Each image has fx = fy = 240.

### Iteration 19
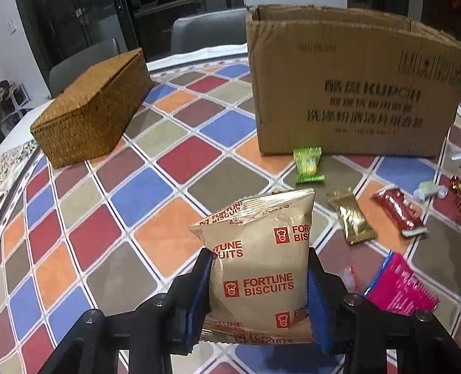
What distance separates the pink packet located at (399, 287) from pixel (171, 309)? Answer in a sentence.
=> Going straight from the pink packet located at (399, 287) to pixel (171, 309) covers 15.1cm.
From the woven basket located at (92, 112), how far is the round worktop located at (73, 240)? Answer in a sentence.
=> Measured in 3D, the distance from the woven basket located at (92, 112) to the round worktop located at (73, 240) is 17.9cm.

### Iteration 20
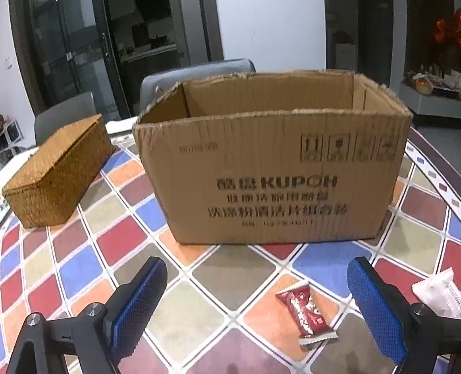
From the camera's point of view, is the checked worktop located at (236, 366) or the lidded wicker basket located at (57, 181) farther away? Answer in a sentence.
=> Of the pair the lidded wicker basket located at (57, 181) and the checked worktop located at (236, 366), the one farther out is the lidded wicker basket.
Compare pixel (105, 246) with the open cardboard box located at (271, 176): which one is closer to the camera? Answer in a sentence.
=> Out of pixel (105, 246) and the open cardboard box located at (271, 176), closest to the camera is the open cardboard box located at (271, 176).
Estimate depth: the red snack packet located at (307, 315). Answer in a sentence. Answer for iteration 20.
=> The depth at the red snack packet located at (307, 315) is 17.4cm.
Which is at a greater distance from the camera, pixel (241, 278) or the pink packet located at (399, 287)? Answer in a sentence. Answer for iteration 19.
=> Comparing the pink packet located at (399, 287) and pixel (241, 278), the more distant object is the pink packet located at (399, 287).
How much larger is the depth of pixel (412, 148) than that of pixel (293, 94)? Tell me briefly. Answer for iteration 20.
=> Relative to pixel (293, 94), pixel (412, 148) is further back by 7.0cm.
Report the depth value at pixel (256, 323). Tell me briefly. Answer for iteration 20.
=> The camera sees pixel (256, 323) at a depth of 19.3cm.
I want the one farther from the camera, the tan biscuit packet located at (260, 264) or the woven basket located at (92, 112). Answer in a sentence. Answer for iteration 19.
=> When the tan biscuit packet located at (260, 264) and the woven basket located at (92, 112) are compared by camera distance, the farther is the woven basket.
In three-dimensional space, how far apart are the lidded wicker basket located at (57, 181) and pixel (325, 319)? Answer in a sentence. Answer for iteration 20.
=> The lidded wicker basket located at (57, 181) and pixel (325, 319) are 42.6cm apart.
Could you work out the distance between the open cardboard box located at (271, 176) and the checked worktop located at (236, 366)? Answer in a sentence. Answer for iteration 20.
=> From the open cardboard box located at (271, 176) to the checked worktop located at (236, 366) it is 16.5cm.
